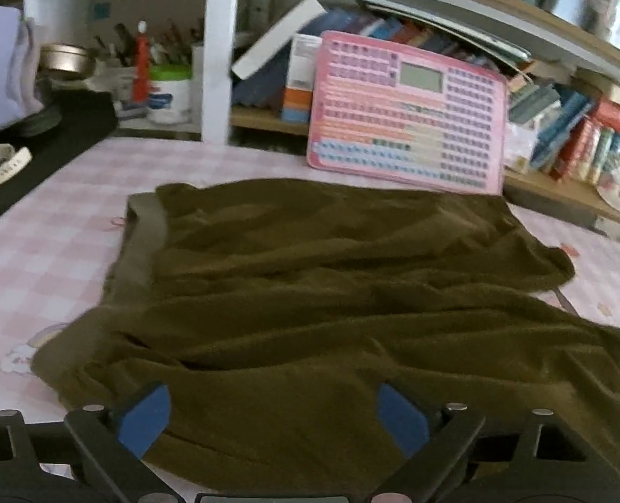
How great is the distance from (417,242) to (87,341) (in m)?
0.300

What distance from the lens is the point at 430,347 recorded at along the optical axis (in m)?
0.286

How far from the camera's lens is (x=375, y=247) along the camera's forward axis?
351mm

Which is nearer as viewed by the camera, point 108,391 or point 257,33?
point 108,391

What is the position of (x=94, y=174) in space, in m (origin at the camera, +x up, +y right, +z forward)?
(0.109, -0.282, 0.469)

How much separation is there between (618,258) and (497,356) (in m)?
0.458

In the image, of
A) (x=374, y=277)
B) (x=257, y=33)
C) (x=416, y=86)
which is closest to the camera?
(x=374, y=277)

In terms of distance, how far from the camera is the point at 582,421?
0.248 metres

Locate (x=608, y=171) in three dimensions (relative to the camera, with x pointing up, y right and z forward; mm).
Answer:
(169, 578, 605)

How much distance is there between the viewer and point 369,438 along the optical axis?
21.0 centimetres

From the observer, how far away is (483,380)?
0.855ft

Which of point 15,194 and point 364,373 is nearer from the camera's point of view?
point 364,373

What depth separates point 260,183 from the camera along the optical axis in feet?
1.304

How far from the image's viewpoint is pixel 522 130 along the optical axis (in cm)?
59.4

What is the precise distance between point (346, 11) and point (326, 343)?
0.533 metres

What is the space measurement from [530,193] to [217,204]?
0.563m

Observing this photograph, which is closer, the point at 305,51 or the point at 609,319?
the point at 609,319

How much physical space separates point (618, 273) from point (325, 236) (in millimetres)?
487

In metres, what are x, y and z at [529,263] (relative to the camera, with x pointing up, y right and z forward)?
(-0.008, 0.253, 0.413)

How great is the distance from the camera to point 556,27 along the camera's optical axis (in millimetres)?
465

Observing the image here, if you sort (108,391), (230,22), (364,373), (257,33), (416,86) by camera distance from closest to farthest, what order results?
(108,391) → (364,373) → (230,22) → (416,86) → (257,33)

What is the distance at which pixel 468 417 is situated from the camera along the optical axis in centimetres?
9.1

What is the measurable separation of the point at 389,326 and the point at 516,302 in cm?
14.9
